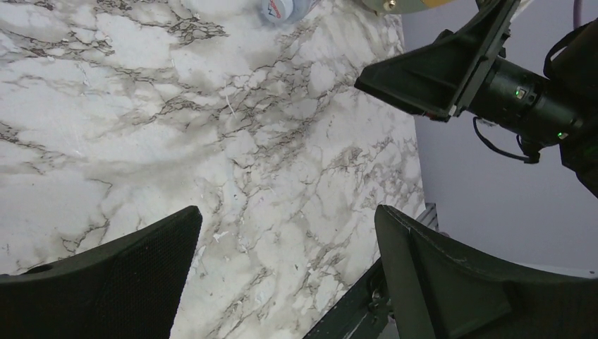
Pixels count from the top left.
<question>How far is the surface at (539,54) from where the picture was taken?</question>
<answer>About 62.6 cm.</answer>
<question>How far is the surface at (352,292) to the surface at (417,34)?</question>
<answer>About 62.6 cm.</answer>
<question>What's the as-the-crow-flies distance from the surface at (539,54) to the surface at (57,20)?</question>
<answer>About 79.4 cm.</answer>
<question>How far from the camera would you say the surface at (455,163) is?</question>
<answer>About 77.0 cm.</answer>
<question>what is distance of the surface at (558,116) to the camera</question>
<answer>About 27.9 cm.</answer>
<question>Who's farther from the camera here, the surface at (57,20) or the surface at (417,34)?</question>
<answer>The surface at (417,34).</answer>
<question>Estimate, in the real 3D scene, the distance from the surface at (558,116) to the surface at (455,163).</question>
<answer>About 51.4 cm.</answer>
